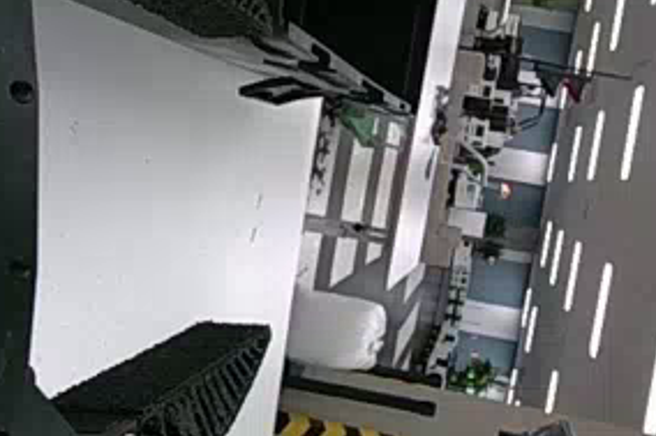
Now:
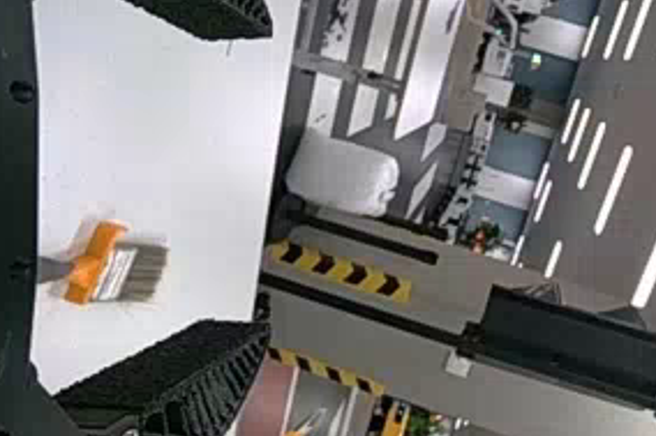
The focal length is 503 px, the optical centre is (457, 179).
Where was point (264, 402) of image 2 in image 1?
out of view
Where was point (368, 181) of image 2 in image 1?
[355, 331]
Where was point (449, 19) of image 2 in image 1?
[427, 167]
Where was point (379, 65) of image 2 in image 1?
[357, 214]
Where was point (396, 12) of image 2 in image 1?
[369, 162]
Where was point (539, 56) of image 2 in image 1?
[507, 185]
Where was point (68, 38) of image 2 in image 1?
[131, 253]
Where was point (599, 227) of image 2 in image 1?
[593, 350]
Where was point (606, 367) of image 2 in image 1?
out of view
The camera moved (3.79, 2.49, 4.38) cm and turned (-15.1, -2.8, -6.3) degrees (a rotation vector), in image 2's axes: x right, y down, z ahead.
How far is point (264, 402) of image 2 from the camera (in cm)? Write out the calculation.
In image 1: out of view, so can't triangulate
Depth ≈ 351.9 cm
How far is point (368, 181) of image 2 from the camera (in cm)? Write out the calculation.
In image 1: (355, 331)
Lens distortion: small
Corrected for the turn = (355, 331) rotated by (15.1, 2.8, 6.3) degrees = (376, 184)
Shift in x = 376 - 368 = 8 px, too small to triangulate
Depth ≈ 259.7 cm
